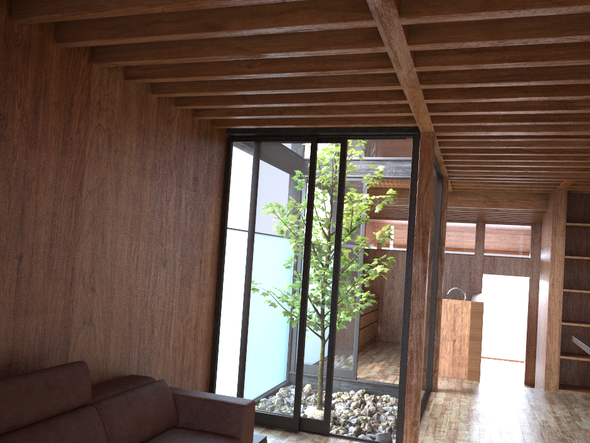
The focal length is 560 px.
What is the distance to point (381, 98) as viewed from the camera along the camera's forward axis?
3.34m

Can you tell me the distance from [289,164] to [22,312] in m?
2.36

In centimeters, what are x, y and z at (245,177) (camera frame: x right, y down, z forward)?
(-40, -36, 450)

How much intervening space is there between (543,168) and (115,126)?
13.1 ft

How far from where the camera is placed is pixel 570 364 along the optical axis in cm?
658

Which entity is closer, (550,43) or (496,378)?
(550,43)

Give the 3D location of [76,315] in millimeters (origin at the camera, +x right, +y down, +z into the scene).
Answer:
(-1154, 497, 2926)

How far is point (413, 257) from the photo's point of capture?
4057mm

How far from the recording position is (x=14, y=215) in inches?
98.8

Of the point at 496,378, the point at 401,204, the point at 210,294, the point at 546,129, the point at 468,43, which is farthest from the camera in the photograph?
the point at 496,378

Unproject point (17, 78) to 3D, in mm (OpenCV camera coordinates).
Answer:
(-1242, -640, 2501)

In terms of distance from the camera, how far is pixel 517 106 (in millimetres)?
3363

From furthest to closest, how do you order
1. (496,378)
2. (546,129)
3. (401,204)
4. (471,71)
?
1. (496,378)
2. (401,204)
3. (546,129)
4. (471,71)

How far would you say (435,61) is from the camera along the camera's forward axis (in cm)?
270

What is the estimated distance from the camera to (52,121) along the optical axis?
271 cm

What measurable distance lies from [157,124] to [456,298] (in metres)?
6.78

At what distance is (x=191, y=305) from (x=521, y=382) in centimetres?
669

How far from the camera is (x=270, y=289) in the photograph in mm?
4354

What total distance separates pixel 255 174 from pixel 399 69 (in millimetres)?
1938

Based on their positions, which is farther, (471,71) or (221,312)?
(221,312)

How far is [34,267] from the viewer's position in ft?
8.63

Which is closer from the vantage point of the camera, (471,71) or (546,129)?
(471,71)

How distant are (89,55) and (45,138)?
561mm
